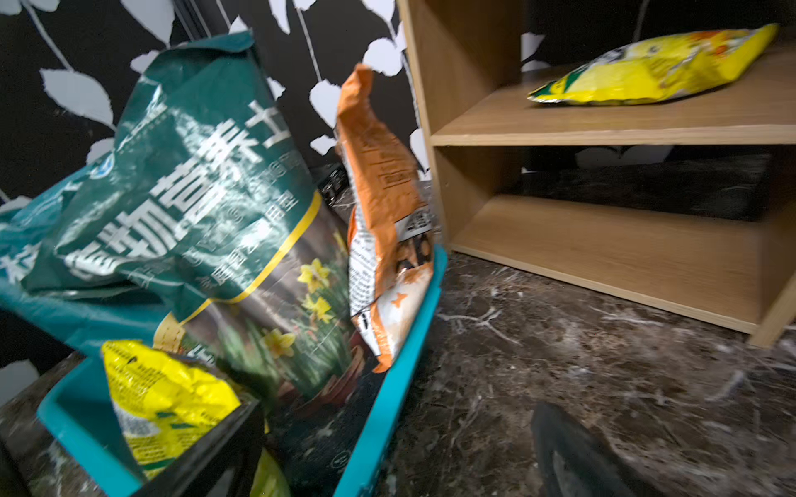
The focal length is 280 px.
You point straight at the yellow fertilizer bag at column 656, row 69 after moving 211 millimeters to the right and 113 millimeters up.
Measured along the approach axis, the fingertips are short of the yellow fertilizer bag at column 656, row 69 by 204 millimeters.
The left/right gap between the gripper fingers and the orange fertilizer bag at column 391, row 268 measures 4 millimeters to the left.
The approach depth from the fingertips to the orange fertilizer bag at column 391, row 268 is about 112 millimeters.
